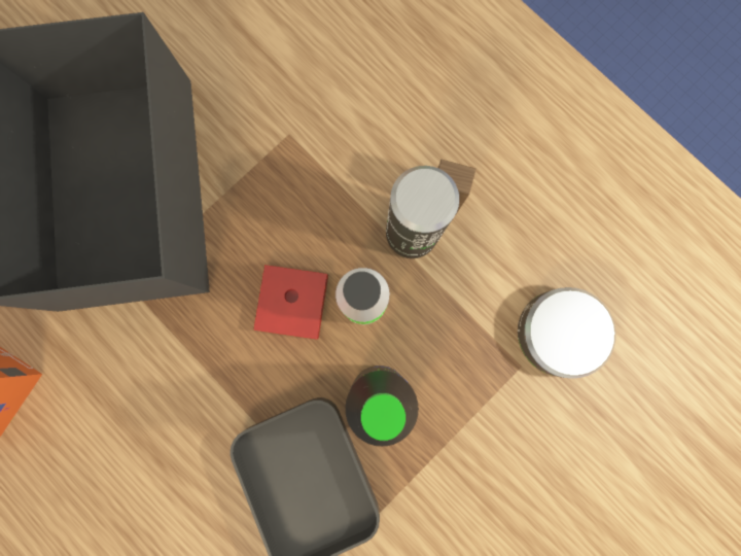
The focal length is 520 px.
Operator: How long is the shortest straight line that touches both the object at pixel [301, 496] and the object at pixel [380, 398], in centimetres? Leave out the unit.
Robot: 1.4
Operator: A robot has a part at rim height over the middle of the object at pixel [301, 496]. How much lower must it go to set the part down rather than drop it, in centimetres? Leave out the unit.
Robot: 2.5
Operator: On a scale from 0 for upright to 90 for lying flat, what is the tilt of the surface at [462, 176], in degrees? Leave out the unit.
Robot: 90
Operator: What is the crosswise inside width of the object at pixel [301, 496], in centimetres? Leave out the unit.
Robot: 10.0
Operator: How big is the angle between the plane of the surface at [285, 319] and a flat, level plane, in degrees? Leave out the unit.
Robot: 0
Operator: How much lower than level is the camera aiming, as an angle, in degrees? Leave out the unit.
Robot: 83
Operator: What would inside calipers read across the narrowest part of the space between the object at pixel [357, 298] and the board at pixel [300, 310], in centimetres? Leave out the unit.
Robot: 1.6
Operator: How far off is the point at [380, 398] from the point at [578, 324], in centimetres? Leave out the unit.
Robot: 23.2
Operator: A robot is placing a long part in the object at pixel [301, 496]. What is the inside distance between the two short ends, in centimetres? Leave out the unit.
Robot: 12.9
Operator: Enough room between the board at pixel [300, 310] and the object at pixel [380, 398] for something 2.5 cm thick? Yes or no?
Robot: yes
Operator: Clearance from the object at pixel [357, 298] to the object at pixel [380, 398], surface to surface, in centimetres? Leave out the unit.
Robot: 4.1
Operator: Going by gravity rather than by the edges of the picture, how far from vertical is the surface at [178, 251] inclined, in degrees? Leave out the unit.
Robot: 0
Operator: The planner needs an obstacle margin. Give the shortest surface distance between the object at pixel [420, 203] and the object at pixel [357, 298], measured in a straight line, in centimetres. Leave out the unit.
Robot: 3.5
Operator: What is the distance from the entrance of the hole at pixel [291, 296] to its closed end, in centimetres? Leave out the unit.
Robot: 0.9
